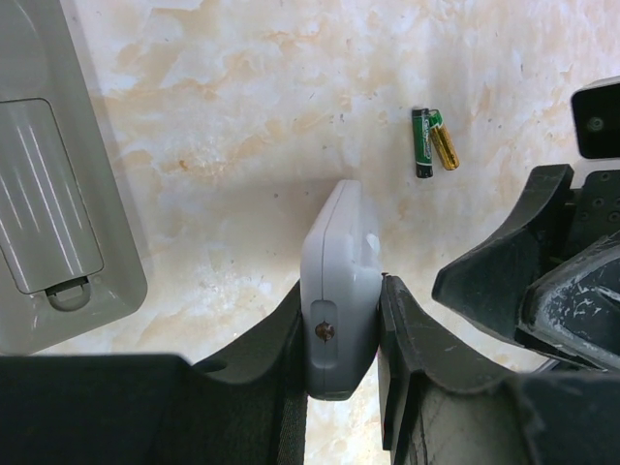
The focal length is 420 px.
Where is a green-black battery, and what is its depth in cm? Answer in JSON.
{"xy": [418, 113], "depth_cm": 25.5}
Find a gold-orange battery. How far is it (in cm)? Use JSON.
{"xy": [438, 133], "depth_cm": 26.9}
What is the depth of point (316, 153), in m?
0.217
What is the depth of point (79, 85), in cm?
13.5
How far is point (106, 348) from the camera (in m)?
0.166
